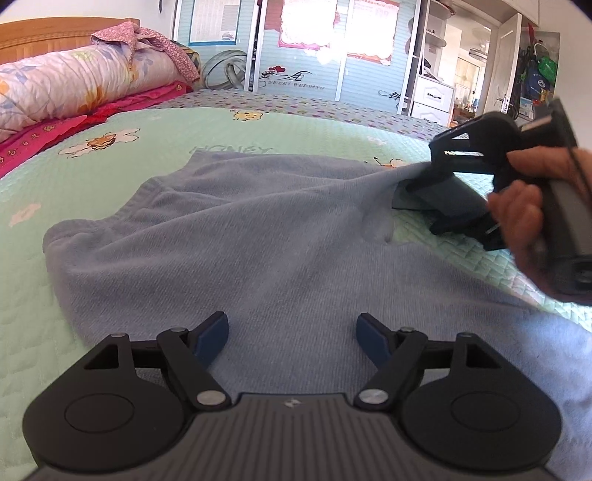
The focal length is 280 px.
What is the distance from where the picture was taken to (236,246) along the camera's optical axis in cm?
17.8

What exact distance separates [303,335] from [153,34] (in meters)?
1.221

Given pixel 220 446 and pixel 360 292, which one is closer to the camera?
pixel 220 446

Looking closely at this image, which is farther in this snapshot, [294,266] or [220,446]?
[294,266]

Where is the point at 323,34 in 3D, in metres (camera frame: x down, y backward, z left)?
(-1.651, -1.604, -0.243)

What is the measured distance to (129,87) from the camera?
687mm

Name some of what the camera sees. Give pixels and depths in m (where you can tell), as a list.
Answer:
- wooden headboard [55, 32]
- light blue knit garment [258, 241]: 0.184 m
- rolled floral quilt [74, 84]
- green bee-print bedspread [110, 178]: 0.277 m

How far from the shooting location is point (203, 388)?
63 millimetres

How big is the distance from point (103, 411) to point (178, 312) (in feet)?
0.311

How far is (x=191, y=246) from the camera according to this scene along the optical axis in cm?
17.3

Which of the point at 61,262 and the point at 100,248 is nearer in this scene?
the point at 61,262

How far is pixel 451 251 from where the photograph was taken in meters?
0.230

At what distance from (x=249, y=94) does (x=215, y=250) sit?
1161mm

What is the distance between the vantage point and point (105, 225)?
0.187m

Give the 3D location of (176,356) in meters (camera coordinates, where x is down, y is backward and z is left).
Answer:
(0.033, -0.077, 0.037)

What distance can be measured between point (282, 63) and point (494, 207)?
2148 mm

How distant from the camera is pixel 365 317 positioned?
5.18 inches

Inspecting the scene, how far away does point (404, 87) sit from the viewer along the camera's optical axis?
5.966 ft
